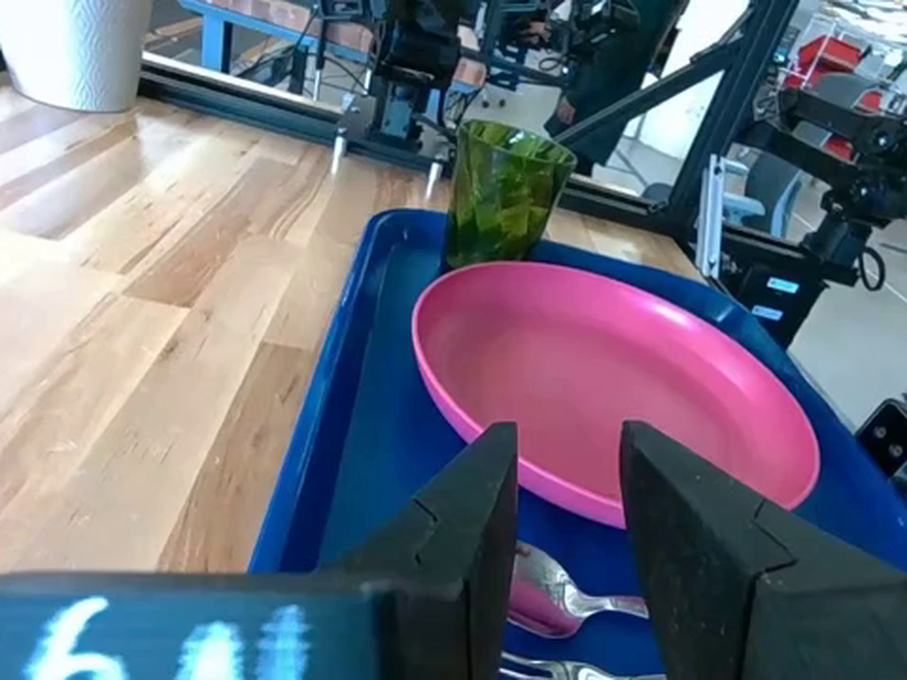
Estimate how far the plate located at (615, 393) sits to the left or right of the gripper tips. Roughly is fine. Answer: About 52 mm to the right.
Would the plate located at (615, 393) remain out ahead of the end effector after it moves 130 mm forward? Write 1 for yes and 0 for no. Answer: 1
